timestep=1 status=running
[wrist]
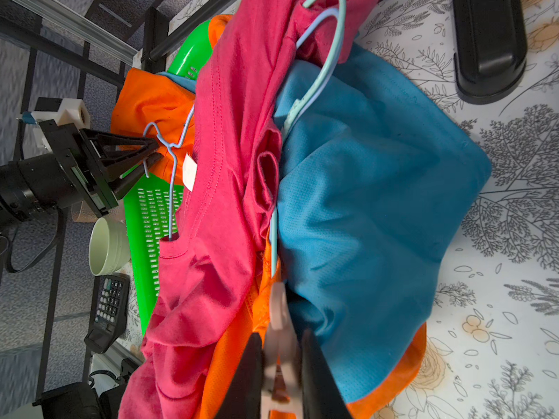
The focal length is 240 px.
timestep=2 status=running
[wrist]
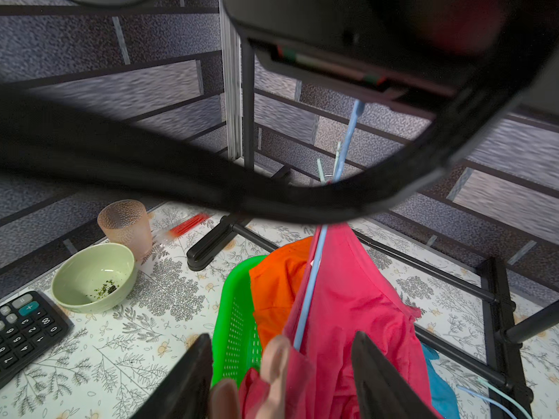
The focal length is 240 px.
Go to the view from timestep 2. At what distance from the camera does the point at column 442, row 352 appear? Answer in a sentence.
It's about 38.7 cm away.

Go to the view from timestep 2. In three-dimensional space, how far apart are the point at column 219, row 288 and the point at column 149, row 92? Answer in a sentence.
They're about 42.8 cm apart.

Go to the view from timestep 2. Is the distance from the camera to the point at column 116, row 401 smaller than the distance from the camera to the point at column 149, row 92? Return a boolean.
true

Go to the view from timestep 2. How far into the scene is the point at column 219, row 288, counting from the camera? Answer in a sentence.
I'd estimate 45.3 cm.

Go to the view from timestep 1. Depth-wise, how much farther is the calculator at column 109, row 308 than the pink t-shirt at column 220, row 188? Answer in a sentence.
It's 37.1 cm deeper.

